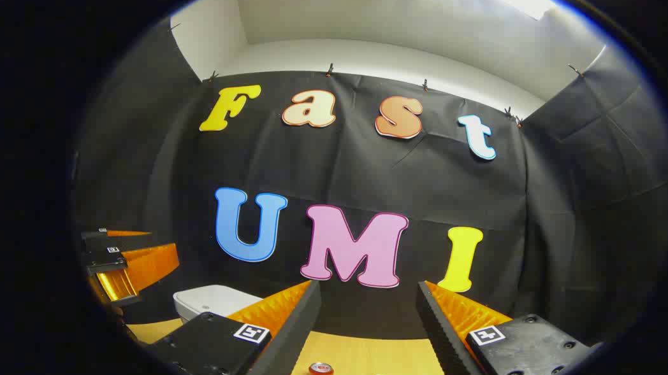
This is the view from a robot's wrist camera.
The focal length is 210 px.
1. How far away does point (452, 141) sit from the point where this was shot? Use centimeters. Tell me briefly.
It's about 79.3 cm away.
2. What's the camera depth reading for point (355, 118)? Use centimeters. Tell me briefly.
87.2 cm.
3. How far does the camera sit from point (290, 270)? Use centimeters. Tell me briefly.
Estimated at 71.7 cm.
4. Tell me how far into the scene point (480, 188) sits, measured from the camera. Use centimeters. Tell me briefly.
70.9 cm from the camera.
